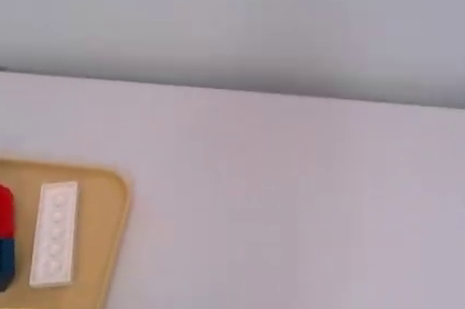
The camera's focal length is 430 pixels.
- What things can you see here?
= A tan tray on a white surface, holding a white studded toy brick piece and red and dark blue pieces at the left edge.
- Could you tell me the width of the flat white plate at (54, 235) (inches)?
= 1.4
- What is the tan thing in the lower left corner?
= A tray with rounded corners
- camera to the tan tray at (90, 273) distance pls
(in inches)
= 13.8
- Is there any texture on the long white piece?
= Yes, it has a row of round bumps running along its length.
